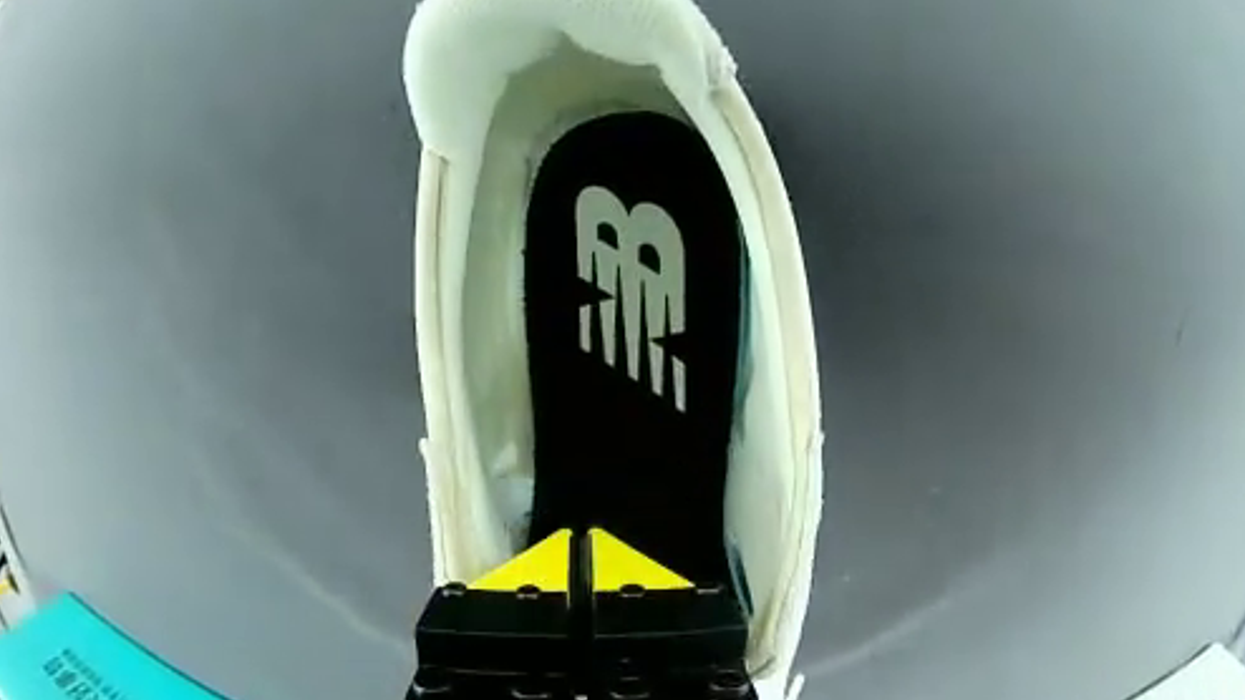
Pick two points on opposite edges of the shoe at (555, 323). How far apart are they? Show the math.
Actual size ≈ 7.9 cm
Edges: (416, 330), (809, 311)
Apparent size = √((809 − 416)² + (330 − 311)²) = 393 px
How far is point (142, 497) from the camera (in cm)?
23.7
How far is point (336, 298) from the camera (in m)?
0.196
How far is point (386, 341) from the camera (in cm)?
19.5
